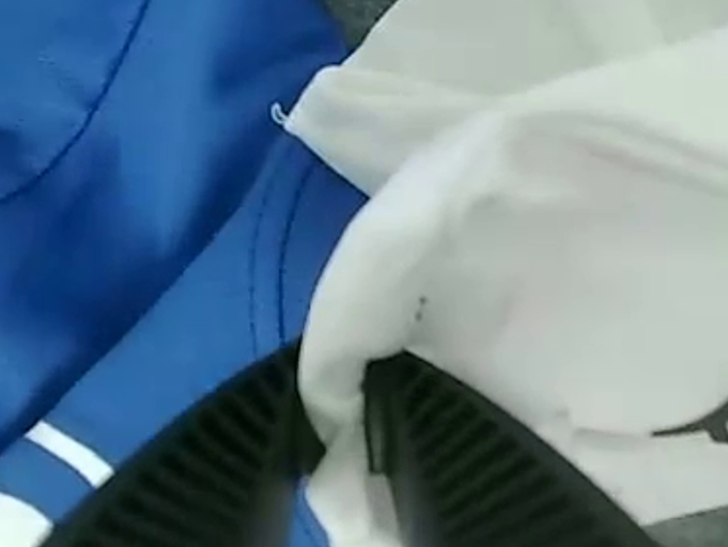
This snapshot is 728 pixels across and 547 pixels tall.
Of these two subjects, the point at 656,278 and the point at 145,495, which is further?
the point at 656,278

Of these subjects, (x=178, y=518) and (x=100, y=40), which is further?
(x=100, y=40)

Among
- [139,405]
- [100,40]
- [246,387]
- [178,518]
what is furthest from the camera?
[100,40]

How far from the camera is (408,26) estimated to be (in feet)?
0.519

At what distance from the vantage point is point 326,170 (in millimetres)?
146

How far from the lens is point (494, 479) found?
0.101m

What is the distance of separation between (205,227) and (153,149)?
0.77 inches

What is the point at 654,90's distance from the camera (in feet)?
0.447

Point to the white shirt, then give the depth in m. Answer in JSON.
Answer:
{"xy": [717, 227], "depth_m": 0.147}

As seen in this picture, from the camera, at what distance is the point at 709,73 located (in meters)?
0.137

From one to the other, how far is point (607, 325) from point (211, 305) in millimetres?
68

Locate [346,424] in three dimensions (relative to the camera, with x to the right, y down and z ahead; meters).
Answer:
(-0.002, 0.021, 0.126)

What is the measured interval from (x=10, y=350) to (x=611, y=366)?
109mm

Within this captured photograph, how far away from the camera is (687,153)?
0.458ft

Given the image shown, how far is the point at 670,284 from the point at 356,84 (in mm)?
64

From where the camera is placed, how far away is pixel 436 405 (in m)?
0.116

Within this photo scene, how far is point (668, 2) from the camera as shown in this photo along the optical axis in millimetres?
151

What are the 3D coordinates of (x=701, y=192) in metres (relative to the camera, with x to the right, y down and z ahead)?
(0.056, -0.013, 0.144)
